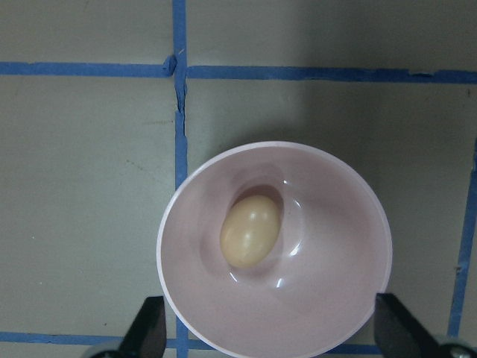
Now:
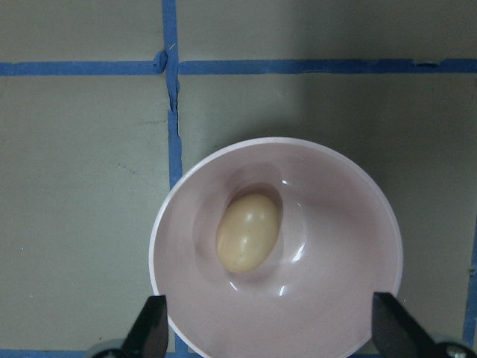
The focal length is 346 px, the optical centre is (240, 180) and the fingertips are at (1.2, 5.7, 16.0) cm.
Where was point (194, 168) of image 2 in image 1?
[200, 168]
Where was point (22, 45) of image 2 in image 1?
[38, 46]
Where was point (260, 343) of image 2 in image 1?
[258, 331]
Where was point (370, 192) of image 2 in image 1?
[364, 194]
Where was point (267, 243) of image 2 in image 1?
[269, 240]
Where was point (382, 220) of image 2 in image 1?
[374, 220]
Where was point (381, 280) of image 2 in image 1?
[372, 275]
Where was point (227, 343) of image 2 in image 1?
[227, 330]
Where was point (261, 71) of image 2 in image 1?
[265, 77]
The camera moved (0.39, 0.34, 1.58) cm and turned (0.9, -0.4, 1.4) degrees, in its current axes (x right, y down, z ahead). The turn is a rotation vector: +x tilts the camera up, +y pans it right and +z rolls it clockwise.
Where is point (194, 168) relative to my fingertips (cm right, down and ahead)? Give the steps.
In image 1: (200, 168)
Lens distortion: small
Corrected for the turn = (200, 168) rotated by (-0.9, 0.4, -1.4) degrees = (202, 174)
Parallax in x = 202 - 194 = 8 px, too small to triangulate
Depth by eye ~ 19.4 cm
Right of the camera = (x - centre x) * depth / focal length = (194 - 240) * 19.4 / 346 = -2.6 cm
Down from the camera = (y - centre y) * depth / focal length = (168 - 180) * 19.4 / 346 = -0.7 cm
Offset = (right, down, depth) - fingertips = (-2.6, -0.7, 19.4) - (1.2, 5.7, 16.0) = (-3.8, -6.4, 3.4) cm
Would closing now pinch that exact spot? no
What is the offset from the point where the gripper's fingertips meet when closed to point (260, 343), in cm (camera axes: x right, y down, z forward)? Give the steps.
In image 1: (258, 331)
Lens distortion: small
Corrected for the turn = (258, 331) rotated by (-0.9, 0.4, -1.4) degrees = (264, 337)
Parallax in y = 337 - 343 = -6 px, too small to triangulate
Depth by eye ~ 23.2 cm
Right of the camera = (x - centre x) * depth / focal length = (260 - 240) * 23.2 / 346 = 1.3 cm
Down from the camera = (y - centre y) * depth / focal length = (343 - 180) * 23.2 / 346 = 10.9 cm
Offset = (right, down, depth) - fingertips = (1.3, 10.9, 23.2) - (1.2, 5.7, 16.0) = (0.1, 5.2, 7.2) cm
Would closing now pinch that exact spot? no
